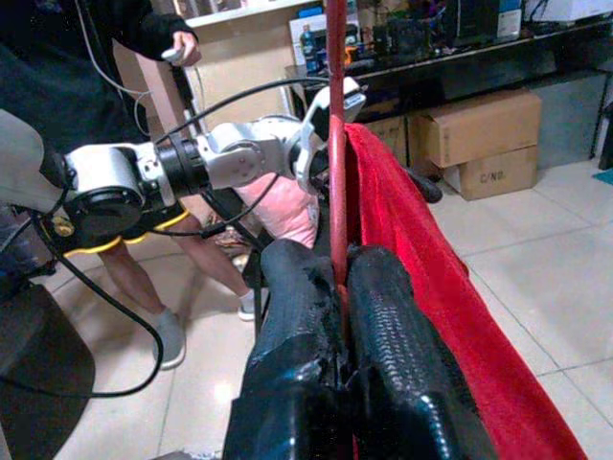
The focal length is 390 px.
From the look of it, the surface at (317, 180) is 40.4 centimeters from the camera.
The surface at (74, 60) has a depth from the camera of 96.3 centimeters.
Comparing the surface at (172, 167) and the surface at (339, 267), the smaller distance from the camera belongs to the surface at (339, 267).
The z-distance from the camera to the surface at (318, 126) is 36.2 centimeters.
The camera sees the surface at (271, 157) at a depth of 42.1 centimeters.
The camera's distance to the surface at (170, 152) comes out to 38.1 centimeters.
